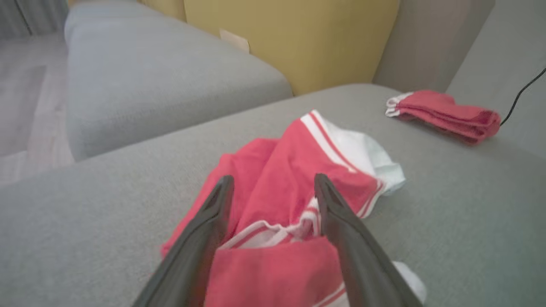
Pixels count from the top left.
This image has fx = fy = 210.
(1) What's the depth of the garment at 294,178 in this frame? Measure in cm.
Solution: 15.6 centimetres.
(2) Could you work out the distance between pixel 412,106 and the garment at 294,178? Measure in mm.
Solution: 306 millimetres.
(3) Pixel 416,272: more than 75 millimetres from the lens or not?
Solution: Yep.
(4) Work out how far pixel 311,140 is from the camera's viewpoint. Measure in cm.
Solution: 17.2 centimetres.
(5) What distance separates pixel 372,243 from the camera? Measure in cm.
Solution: 6.6 centimetres.
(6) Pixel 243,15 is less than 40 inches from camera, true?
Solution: Yep.
